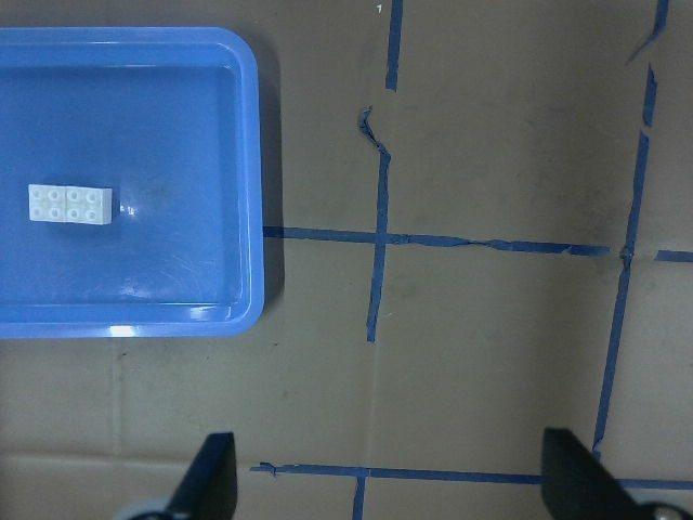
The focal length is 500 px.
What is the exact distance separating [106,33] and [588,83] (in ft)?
1.37

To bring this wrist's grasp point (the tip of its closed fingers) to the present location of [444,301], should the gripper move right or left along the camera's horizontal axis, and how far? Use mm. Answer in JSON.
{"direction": "right", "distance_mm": 80}

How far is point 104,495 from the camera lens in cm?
51.5

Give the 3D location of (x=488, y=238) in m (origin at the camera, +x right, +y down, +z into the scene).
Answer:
(0.132, -0.020, 0.476)

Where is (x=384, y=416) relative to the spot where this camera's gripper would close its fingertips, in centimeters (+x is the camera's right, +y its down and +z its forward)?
(2.4, 9.9, 34.3)

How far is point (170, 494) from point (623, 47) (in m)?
0.61

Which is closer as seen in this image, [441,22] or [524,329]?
[441,22]

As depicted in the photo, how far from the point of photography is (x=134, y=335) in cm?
45.6

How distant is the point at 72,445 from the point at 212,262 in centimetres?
24.0

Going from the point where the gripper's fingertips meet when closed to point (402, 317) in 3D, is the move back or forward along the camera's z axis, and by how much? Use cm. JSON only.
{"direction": "forward", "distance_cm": 32.7}

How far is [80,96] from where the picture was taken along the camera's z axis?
45.0 centimetres

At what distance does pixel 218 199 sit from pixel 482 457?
36.6 centimetres

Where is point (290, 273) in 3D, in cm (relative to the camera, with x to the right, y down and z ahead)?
(-5.5, 1.3, 47.9)

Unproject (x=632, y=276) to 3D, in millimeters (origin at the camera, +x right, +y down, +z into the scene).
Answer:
(274, 16, 484)

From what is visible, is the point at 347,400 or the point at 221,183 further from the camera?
the point at 347,400

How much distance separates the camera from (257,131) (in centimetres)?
42.7

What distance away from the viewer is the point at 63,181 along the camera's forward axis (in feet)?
1.52

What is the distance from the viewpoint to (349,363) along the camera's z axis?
0.49 metres

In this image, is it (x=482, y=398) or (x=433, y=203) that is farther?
(x=482, y=398)

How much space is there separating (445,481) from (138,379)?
326 millimetres

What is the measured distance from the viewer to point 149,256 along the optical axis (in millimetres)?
475

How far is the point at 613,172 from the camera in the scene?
0.47 meters

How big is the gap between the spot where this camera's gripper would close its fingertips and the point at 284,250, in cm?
33.0

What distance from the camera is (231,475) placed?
5.51 inches

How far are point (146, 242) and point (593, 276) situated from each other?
16.78 inches
